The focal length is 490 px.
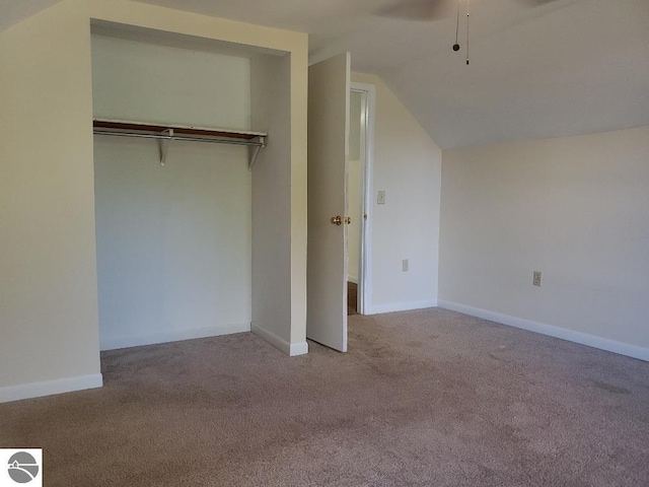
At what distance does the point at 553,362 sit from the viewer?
9.96 ft

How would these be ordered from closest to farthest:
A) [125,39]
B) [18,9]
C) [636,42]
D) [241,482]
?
[241,482] < [18,9] < [636,42] < [125,39]

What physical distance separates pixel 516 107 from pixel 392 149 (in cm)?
113

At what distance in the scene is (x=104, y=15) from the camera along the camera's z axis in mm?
2490

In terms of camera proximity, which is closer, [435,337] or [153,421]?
[153,421]

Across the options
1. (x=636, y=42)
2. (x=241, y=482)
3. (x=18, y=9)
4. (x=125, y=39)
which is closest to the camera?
(x=241, y=482)

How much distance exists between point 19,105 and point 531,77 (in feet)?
9.93

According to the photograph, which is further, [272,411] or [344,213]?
[344,213]

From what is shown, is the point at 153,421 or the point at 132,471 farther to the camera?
the point at 153,421

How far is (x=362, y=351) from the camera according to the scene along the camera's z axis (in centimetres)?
322

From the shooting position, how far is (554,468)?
181 centimetres

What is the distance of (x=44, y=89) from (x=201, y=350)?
177cm

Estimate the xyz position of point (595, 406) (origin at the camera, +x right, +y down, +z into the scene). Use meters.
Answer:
(1.33, 0.80, 2.38)

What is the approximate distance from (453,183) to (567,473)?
3.06m

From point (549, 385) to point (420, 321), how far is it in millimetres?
1495

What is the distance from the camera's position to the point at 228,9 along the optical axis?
8.71 ft

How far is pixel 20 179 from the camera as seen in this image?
2342 mm

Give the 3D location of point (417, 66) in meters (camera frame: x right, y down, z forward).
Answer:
(0.72, -1.37, 3.76)

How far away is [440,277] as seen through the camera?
4.66 metres

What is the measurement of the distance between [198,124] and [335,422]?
2241mm

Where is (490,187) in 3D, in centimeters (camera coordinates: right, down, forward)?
(141, -48, 413)

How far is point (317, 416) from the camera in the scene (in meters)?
2.24

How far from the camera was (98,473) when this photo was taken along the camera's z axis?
5.77 ft
